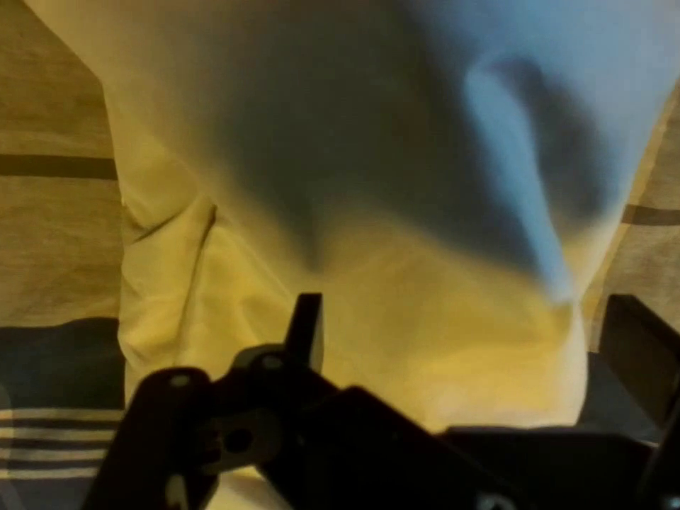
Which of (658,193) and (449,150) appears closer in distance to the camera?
(449,150)

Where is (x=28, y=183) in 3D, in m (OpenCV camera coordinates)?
(-0.128, -0.030, 0.220)

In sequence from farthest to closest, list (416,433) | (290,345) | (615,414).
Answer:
1. (615,414)
2. (290,345)
3. (416,433)

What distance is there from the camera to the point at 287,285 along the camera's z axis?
214 mm

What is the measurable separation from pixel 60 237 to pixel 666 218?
0.27 m

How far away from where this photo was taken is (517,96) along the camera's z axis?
0.17 m

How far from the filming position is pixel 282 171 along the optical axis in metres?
0.20

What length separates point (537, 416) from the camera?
211 millimetres

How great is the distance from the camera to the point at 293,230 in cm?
20.4

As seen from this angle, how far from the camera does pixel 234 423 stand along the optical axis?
113 millimetres

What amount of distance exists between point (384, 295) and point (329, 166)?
0.06 m

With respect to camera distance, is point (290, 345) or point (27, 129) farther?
point (27, 129)

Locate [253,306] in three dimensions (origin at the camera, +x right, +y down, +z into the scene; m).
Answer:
(-0.037, 0.022, 0.227)

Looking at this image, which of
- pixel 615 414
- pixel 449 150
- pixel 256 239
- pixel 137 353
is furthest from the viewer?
pixel 615 414

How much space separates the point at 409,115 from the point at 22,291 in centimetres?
18.5

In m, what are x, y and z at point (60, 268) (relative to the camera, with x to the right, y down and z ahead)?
(-0.122, 0.006, 0.233)

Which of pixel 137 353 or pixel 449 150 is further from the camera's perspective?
pixel 137 353

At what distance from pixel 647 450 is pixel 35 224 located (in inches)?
9.18

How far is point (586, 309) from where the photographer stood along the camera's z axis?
254 mm

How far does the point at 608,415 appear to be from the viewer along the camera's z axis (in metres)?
0.28

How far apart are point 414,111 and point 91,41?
0.371ft

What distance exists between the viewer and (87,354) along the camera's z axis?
0.26 metres

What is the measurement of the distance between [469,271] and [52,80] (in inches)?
6.99
